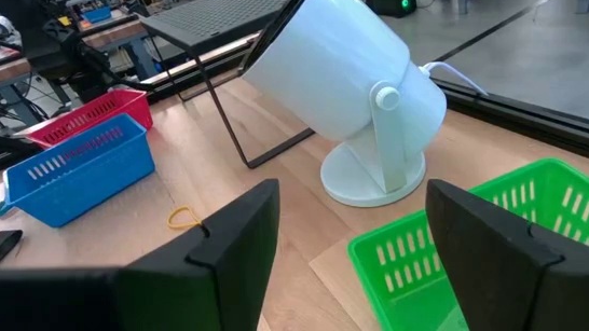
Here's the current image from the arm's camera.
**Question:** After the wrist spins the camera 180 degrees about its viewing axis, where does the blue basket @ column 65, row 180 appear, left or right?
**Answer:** right

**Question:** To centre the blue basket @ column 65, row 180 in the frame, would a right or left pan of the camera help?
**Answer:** left

